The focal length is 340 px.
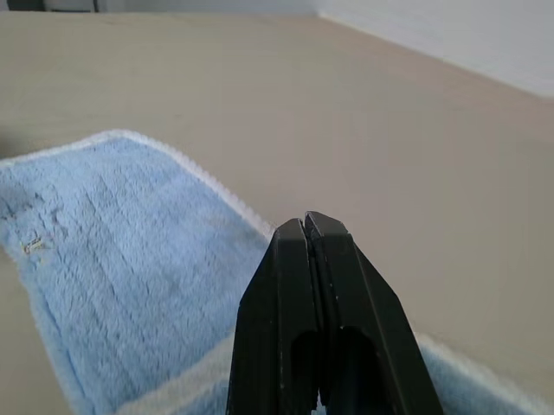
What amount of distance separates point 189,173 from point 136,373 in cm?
13.9

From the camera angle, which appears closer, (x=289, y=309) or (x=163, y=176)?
(x=289, y=309)

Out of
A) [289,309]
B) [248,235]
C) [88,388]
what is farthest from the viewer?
[248,235]

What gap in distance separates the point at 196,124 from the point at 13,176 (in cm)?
15.2

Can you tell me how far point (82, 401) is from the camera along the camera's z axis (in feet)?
0.405

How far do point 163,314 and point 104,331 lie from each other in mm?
25

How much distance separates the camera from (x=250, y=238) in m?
0.196

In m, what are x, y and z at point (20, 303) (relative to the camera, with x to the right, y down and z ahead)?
(-0.116, 0.044, 0.155)

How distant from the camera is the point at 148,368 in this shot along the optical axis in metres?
0.131

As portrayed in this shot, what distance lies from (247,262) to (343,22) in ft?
2.725

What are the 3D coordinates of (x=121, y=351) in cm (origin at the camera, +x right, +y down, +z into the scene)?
(-6.1, 5.8, 13.7)

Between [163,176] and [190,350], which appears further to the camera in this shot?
[163,176]

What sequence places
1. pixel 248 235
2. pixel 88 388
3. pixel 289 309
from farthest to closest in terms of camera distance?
pixel 248 235 → pixel 88 388 → pixel 289 309

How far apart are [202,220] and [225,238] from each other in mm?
20

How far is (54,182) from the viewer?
21.9cm

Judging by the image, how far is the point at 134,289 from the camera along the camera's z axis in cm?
16.0

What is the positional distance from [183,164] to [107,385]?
15.4cm

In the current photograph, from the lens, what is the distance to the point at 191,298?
0.520ft

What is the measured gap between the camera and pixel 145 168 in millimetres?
237

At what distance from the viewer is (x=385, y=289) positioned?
0.221 ft

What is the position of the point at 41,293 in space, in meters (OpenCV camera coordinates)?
(-0.109, 0.041, 0.159)

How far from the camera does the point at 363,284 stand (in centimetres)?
6.6

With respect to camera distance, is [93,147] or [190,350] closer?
[190,350]
